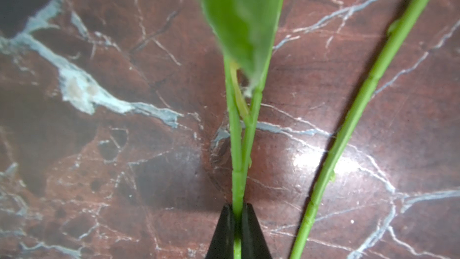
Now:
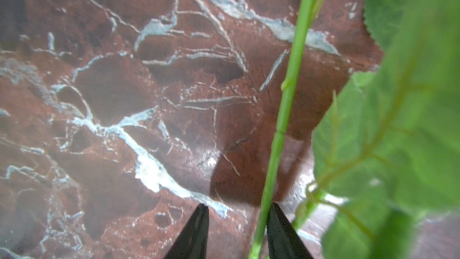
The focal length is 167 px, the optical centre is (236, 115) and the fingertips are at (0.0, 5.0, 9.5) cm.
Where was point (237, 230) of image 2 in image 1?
[193, 140]
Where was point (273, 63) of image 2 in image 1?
out of view
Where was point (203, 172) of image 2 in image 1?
[138, 71]
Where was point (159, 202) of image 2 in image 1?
[98, 126]
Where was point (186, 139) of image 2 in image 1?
[108, 31]
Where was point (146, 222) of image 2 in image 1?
[90, 157]
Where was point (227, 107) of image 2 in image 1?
out of view
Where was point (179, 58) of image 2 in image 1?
out of view
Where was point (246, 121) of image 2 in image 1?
out of view
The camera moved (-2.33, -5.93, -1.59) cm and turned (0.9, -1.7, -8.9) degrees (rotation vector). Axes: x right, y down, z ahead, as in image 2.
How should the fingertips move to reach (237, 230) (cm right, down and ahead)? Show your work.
Match in image 1: (193, 140)
Lens distortion: small
With the camera's turn undone = (193, 140) rotated by (-0.9, 1.7, 8.9) degrees = (195, 136)
Disparity in y = 136 - 230 = -94 px
Pixels from centre = 136 - 115 = 21 px
Depth = (focal length * move down - pixels from centre * move ahead) / disparity = (167 * (-5.93) - 21 * (-1.59)) / (-94) = (-990.31 - (-33.39)) / (-94) = -956.92 / (-94) = 10.2 cm
Right of the camera ~ 0.0 cm
Down from the camera ~ 6.6 cm
From the fingertips = (right, down, depth) - fingertips = (0.0, 6.6, 10.2) - (0.0, 5.0, 9.5) = (0.0, 1.6, 0.7) cm
Between the fingers? maybe
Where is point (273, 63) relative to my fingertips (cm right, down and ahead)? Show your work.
Match in image 1: out of view, so can't triangulate
Estimated depth ~ 8.3 cm
Right of the camera ~ 1.8 cm
Down from the camera ~ -2.4 cm
From the fingertips = (right, down, depth) - fingertips = (1.8, -2.4, 8.3) - (0.0, 5.0, 9.5) = (1.8, -7.4, -1.2) cm
Between the fingers? no
